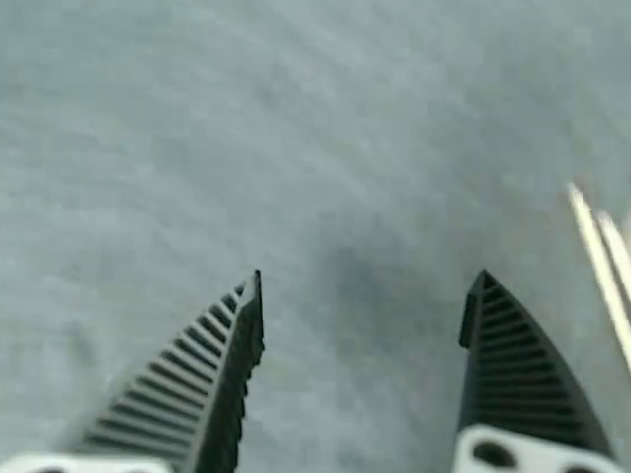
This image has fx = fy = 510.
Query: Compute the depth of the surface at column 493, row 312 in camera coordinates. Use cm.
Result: 11.3 centimeters
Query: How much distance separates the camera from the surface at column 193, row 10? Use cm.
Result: 20.2 centimeters
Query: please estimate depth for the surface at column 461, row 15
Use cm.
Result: 21.8 centimeters
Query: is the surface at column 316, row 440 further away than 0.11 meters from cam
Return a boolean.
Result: True
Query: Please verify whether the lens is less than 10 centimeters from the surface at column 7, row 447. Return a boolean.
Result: False
